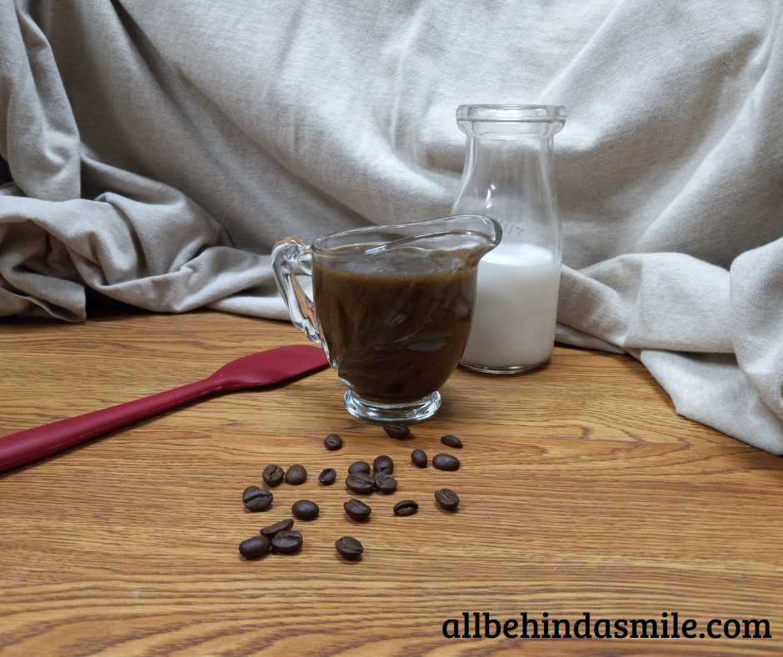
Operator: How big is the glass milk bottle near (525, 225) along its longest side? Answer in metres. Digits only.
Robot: 0.139
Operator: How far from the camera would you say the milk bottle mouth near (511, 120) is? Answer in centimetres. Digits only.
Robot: 57.8
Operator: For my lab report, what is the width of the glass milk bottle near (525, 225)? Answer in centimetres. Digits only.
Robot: 5.7
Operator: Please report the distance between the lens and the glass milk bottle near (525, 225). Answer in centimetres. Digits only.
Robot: 60.9
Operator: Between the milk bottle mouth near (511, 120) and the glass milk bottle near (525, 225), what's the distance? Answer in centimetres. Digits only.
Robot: 6.0
